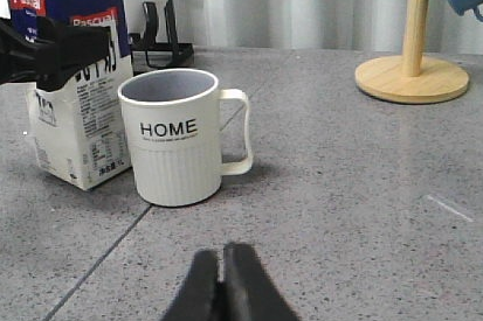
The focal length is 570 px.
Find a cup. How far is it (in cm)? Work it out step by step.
Position in the image: (183, 142)
Edge pixels: (177, 69), (203, 200)
Span in the image = √((203 − 177)² + (200 − 69)²) = 134 px
True span ≈ 11.6 cm
Distance from the camera = focal length × true span ÷ span in the image = 570 × 11.6 ÷ 134 = 49.3 cm
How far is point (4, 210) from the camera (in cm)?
50.0
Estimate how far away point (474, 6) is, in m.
0.60
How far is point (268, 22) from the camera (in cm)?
88.4
